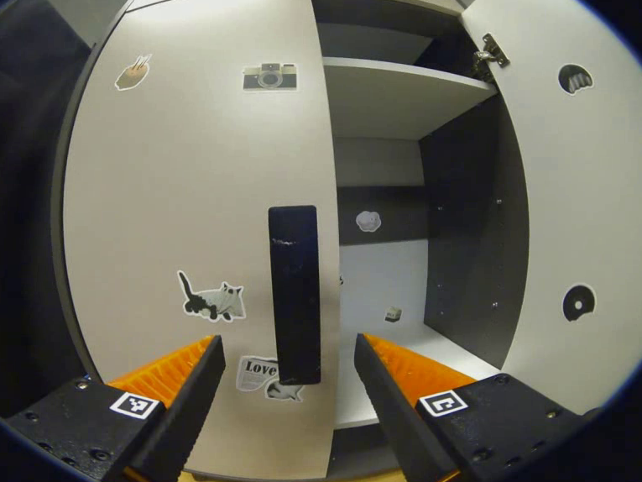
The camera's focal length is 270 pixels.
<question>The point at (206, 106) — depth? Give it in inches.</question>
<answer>about 6.8 in</answer>
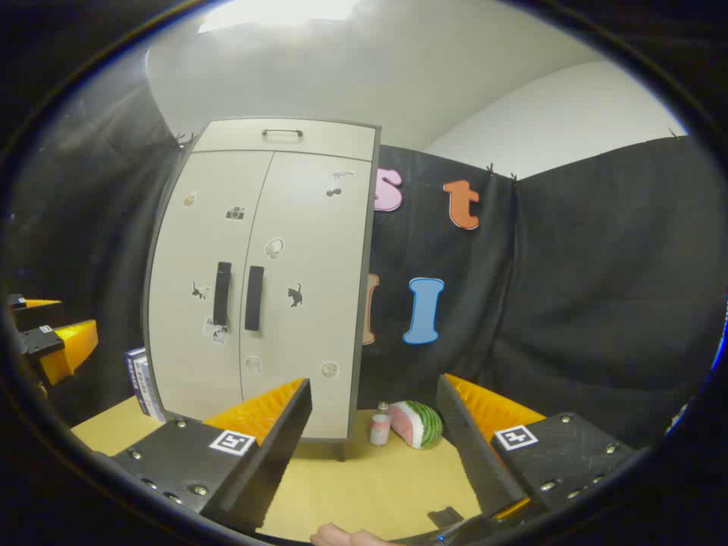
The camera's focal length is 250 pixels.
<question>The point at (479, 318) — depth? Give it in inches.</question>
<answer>about 37.8 in</answer>
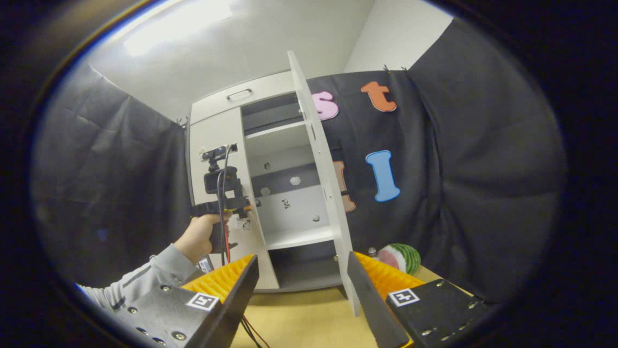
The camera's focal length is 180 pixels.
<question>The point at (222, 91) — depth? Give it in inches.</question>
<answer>about 23.8 in</answer>
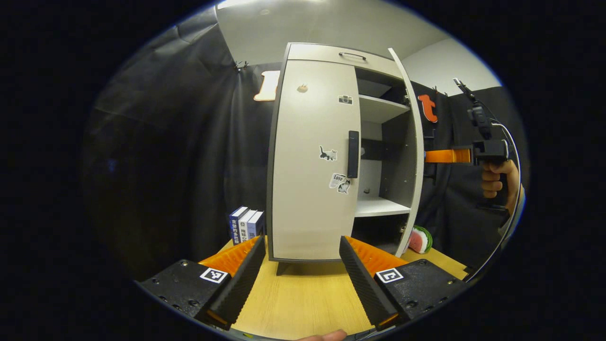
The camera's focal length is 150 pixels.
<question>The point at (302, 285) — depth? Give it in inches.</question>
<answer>about 16.2 in</answer>
